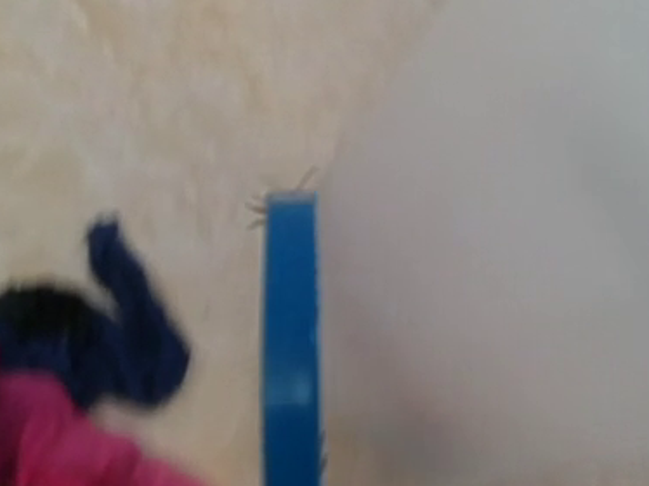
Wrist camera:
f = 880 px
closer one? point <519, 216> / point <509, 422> Point <519, 216>, it seems.
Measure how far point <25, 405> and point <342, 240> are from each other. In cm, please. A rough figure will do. Looks like 11cm.
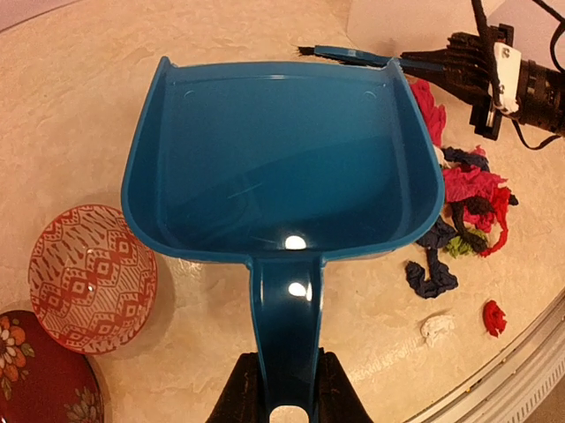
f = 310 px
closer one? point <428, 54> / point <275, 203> Point <275, 203>, it seems.
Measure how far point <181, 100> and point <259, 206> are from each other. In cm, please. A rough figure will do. Looks like 7cm.
